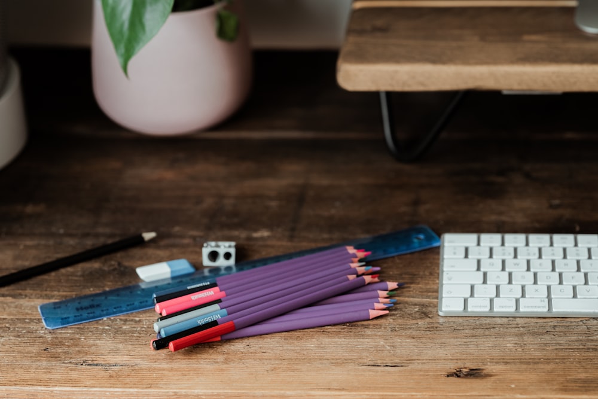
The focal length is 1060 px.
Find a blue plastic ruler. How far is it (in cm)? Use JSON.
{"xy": [147, 291], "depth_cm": 77.2}
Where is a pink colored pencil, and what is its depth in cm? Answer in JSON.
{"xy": [262, 290], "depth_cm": 75.1}
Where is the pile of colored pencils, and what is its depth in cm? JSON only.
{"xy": [273, 300], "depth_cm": 74.4}
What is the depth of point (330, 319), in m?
0.737
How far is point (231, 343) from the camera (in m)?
0.727
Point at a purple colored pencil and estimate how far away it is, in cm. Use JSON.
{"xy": [279, 302], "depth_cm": 74.3}
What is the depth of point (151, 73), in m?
0.893
